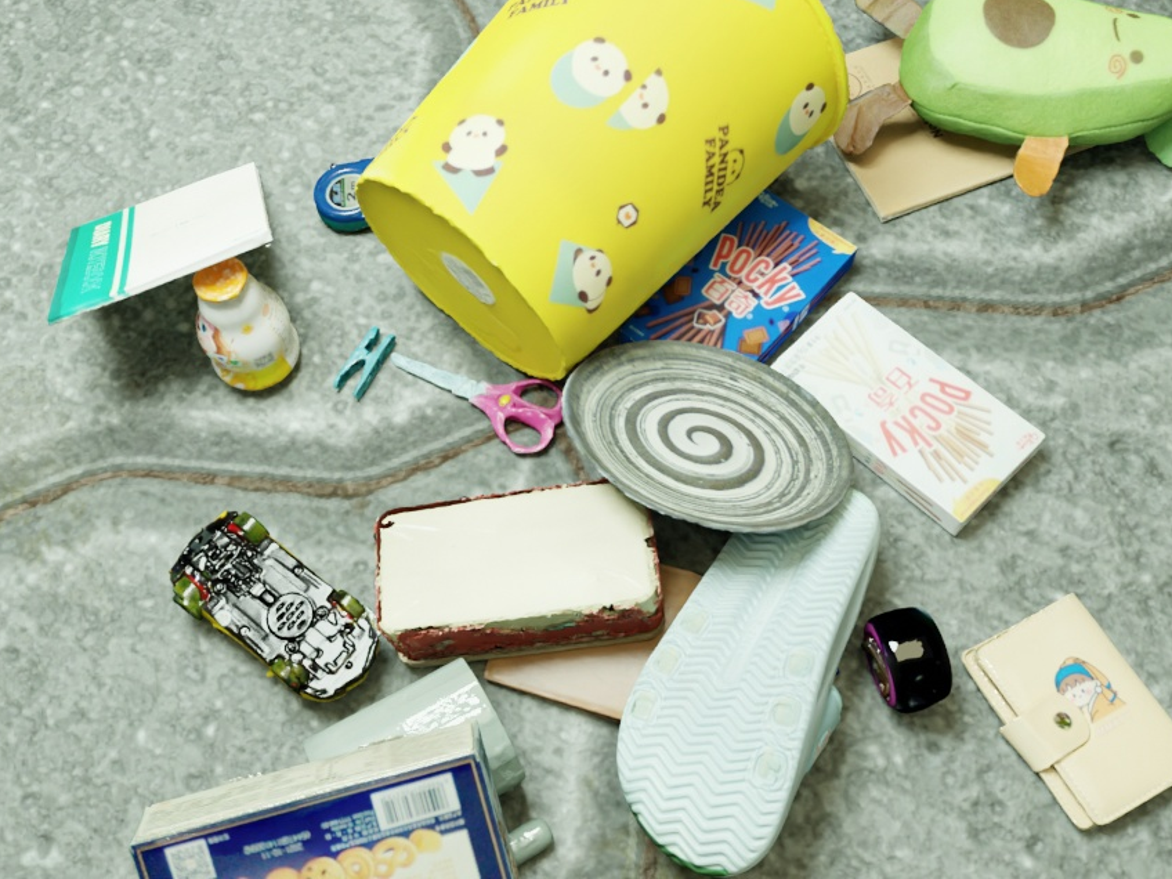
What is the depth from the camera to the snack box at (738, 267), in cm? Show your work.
Edge pixels: (623, 341), (777, 196)
Actual span across the view ≈ 14.6 cm
Span in the image = sqrt((777 - 623)^2 + (341 - 196)^2) = 212 px
Focal length ≈ 1270 px
Depth = focal length * actual span / span in the image = 1270 * 14.6 / 212 = 87.5 cm
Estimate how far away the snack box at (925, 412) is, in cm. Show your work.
Edge pixels: (805, 331), (1001, 486)
Actual span across the view ≈ 16.2 cm
Span in the image = sqrt((1001 - 805)^2 + (486 - 331)^2) = 250 px
Depth = focal length * actual span / span in the image = 1270 * 16.2 / 250 = 82.3 cm
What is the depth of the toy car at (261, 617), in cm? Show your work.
Edge pixels: (189, 540), (363, 680)
Actual span across the view ≈ 14.0 cm
Span in the image = sqrt((363 - 189)^2 + (680 - 540)^2) = 223 px
Depth = focal length * actual span / span in the image = 1270 * 14.0 / 223 = 79.7 cm
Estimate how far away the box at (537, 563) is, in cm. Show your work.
Edge pixels: (375, 590), (658, 557)
Actual span across the view ≈ 17.0 cm
Span in the image = sqrt((658 - 375)^2 + (590 - 557)^2) = 285 px
Depth = focal length * actual span / span in the image = 1270 * 17.0 / 285 = 75.8 cm
